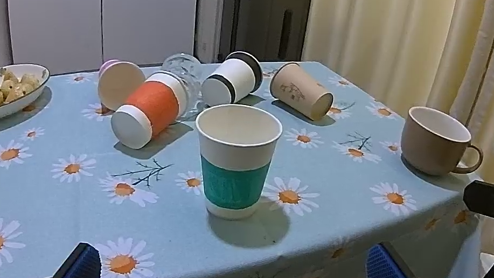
### Which would a tape measure from the camera show a smaller reading for, the tan cup at (292,84) or the teal-sleeved paper cup at (232,183)?
The teal-sleeved paper cup.

### Suppose the tan cup at (292,84) and the teal-sleeved paper cup at (232,183) traded spots. Would the tan cup at (292,84) then be farther from the camera than the teal-sleeved paper cup at (232,183)?
No.

